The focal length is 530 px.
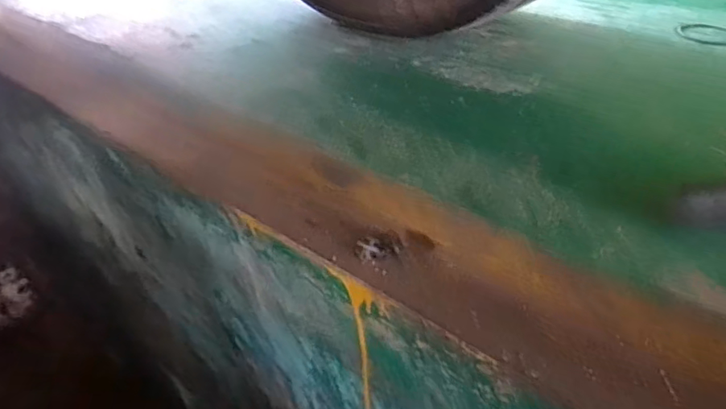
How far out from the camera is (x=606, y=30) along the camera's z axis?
623 mm

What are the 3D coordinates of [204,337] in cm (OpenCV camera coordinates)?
(-22.5, 19.3, 84.1)

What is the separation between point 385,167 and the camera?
17.27 inches

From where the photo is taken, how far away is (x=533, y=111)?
1.524 feet

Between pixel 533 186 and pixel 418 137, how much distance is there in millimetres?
120

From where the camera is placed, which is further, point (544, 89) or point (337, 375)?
point (337, 375)

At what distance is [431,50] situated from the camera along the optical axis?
612mm

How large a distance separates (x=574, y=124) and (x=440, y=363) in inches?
9.10

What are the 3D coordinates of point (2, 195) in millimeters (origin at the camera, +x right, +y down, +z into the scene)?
(-1194, -41, 2025)

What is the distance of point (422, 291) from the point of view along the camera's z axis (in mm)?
398

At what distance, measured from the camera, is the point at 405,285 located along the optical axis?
40.6 cm

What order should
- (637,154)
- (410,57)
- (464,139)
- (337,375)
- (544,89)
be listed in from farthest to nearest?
(410,57)
(337,375)
(544,89)
(464,139)
(637,154)

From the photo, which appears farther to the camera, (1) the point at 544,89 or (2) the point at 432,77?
(2) the point at 432,77

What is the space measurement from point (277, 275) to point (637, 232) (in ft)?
1.076

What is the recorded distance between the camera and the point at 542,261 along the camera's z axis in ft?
1.138

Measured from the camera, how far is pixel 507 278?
0.374 m

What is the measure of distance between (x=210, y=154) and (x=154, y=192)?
14.6cm

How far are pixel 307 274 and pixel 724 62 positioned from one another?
1.593 ft

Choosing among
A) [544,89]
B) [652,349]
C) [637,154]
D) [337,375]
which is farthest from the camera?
[337,375]

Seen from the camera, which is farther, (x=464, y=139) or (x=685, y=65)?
(x=685, y=65)

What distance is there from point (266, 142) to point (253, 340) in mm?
286

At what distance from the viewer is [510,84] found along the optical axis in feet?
1.681

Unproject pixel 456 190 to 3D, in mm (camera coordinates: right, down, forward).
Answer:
(73, -11, 396)
